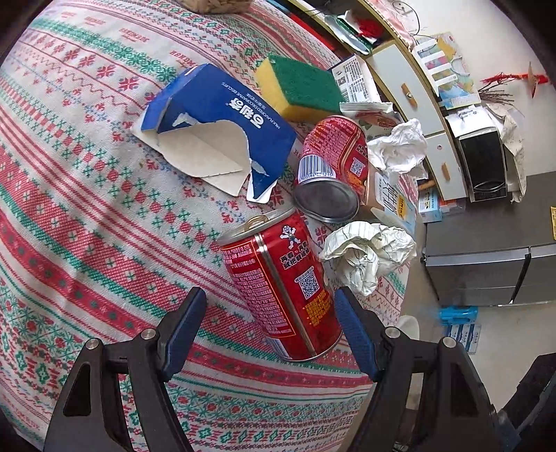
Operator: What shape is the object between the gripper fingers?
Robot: A cylinder
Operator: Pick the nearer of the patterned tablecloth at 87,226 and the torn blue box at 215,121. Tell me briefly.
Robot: The patterned tablecloth is nearer the lens.
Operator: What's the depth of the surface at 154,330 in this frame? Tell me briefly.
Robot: Looks like 6.4 cm.
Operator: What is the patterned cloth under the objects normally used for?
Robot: Covering a table
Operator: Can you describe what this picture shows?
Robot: Dark gripper fingers reach toward a red can on a patterned cloth, with another red can, a torn blue box, a green and yellow block and crumpled paper nearby.
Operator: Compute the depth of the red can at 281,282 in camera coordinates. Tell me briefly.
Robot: It's roughly 8.9 cm from the lens.
